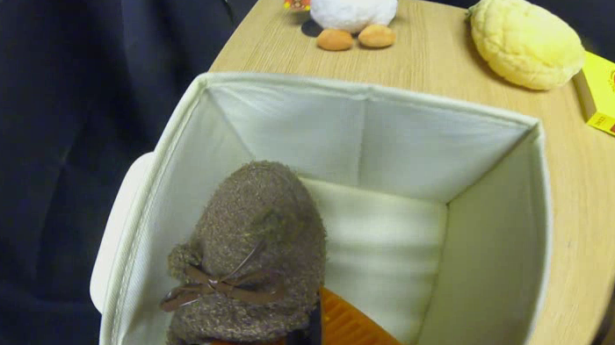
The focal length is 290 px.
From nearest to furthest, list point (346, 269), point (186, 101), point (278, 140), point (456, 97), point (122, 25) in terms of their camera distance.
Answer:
1. point (186, 101)
2. point (278, 140)
3. point (346, 269)
4. point (456, 97)
5. point (122, 25)

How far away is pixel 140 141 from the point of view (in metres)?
0.674

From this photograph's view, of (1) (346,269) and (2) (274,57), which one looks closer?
(1) (346,269)

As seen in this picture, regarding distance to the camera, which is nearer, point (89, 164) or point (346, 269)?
point (346, 269)

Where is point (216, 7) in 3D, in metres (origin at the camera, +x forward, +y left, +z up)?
(0.639, 0.248, 0.518)

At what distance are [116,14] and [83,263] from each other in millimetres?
670

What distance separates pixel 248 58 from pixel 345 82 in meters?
0.324

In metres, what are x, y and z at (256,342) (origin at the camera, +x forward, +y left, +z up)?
(0.087, 0.019, -0.071)

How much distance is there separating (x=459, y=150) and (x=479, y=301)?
0.346ft

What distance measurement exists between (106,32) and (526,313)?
842mm

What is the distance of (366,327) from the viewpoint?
3.81 inches

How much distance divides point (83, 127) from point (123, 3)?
350 mm

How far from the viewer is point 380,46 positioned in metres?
0.355

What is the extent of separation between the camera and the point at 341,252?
247mm

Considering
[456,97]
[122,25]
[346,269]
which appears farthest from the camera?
[122,25]

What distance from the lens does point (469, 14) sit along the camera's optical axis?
1.121 feet

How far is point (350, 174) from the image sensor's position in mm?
233

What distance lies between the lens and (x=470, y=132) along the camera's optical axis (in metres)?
0.133

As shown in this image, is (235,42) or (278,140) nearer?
(278,140)

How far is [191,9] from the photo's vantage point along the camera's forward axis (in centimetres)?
60.0

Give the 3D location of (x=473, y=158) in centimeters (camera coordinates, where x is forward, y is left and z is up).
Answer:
(15.6, -10.1, 1.0)

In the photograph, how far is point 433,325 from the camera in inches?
7.34

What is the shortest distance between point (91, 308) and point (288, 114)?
70.5cm
